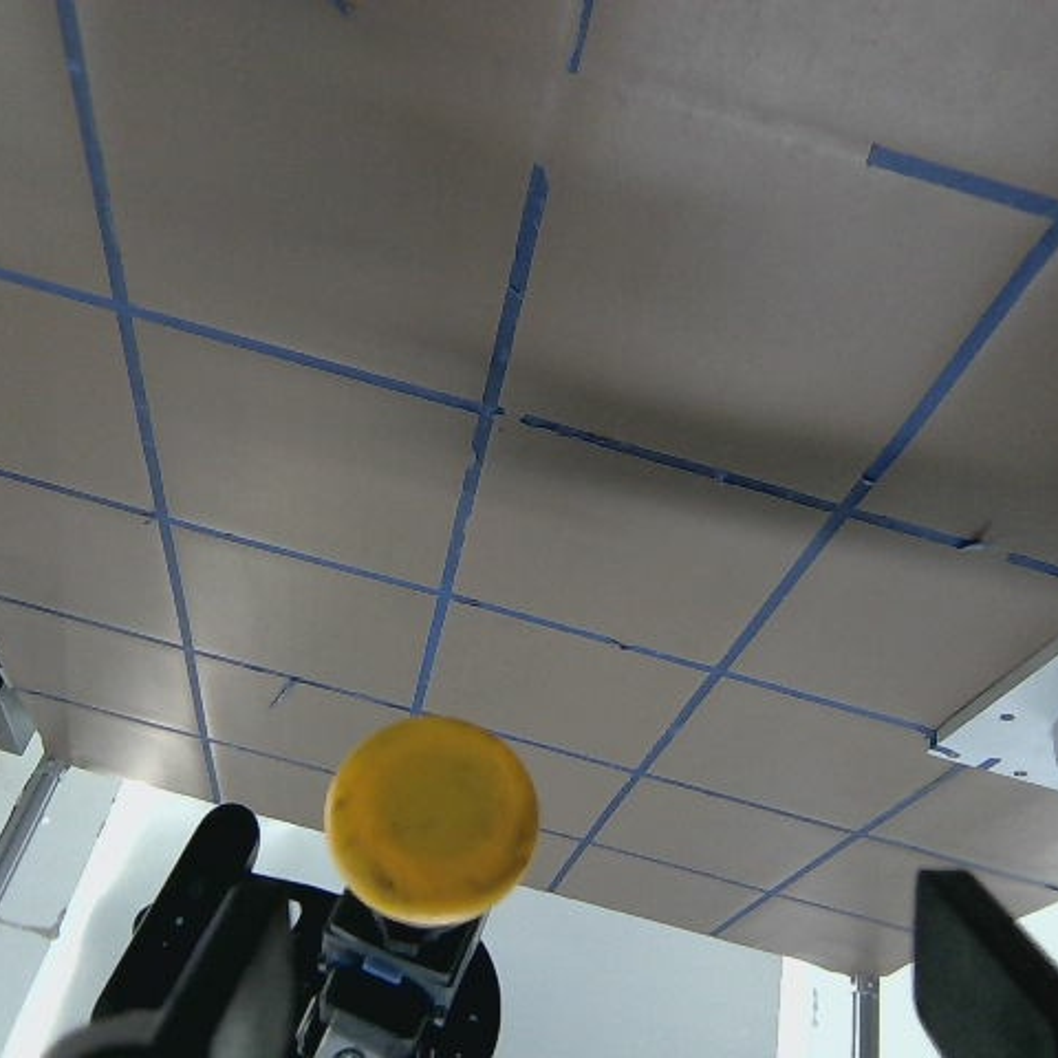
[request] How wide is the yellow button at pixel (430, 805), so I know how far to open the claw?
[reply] 1.4 in
